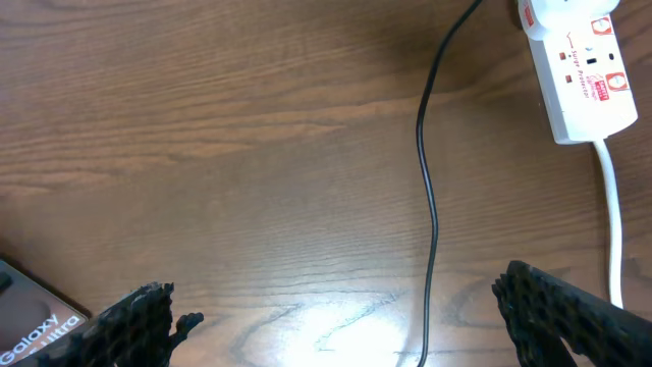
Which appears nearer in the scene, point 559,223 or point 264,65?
point 559,223

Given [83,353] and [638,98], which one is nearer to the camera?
[83,353]

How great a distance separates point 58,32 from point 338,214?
42.2cm

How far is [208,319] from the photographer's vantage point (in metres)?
0.368

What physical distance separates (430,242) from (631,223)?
18.6cm

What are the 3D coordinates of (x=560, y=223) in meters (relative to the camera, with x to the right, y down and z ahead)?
(0.233, 0.041, 0.320)

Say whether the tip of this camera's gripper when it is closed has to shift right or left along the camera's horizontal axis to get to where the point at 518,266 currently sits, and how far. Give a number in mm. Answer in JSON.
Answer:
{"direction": "right", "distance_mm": 52}

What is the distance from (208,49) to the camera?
384mm

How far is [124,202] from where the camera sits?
15.35 inches

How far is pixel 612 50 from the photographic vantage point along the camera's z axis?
30.1 cm

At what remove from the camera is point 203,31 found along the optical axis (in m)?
0.386

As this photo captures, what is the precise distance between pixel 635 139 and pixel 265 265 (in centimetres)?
38.9

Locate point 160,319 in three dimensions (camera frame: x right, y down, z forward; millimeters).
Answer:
(-45, 38, 91)

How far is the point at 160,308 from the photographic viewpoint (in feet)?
0.299

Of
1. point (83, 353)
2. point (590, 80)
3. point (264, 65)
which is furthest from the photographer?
point (264, 65)

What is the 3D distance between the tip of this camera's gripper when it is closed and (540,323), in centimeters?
5.5

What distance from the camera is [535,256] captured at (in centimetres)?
32.2

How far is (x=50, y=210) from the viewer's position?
0.404 metres

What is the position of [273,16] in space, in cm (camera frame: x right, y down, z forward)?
(-5.6, -18.8, 37.4)

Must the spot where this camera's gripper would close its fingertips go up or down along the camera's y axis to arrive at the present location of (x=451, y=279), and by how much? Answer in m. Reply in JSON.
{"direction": "down", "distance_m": 0.064}

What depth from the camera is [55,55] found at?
0.414 m

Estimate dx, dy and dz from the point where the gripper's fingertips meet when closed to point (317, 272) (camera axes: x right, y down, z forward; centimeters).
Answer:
(-0.6, 6.2, 25.8)

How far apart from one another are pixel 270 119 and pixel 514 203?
26.9 cm

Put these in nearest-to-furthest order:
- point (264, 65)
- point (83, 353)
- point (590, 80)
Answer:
point (83, 353)
point (590, 80)
point (264, 65)

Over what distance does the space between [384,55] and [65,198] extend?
0.415 metres

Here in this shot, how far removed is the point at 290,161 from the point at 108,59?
26.5 centimetres

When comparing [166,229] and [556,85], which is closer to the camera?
[556,85]
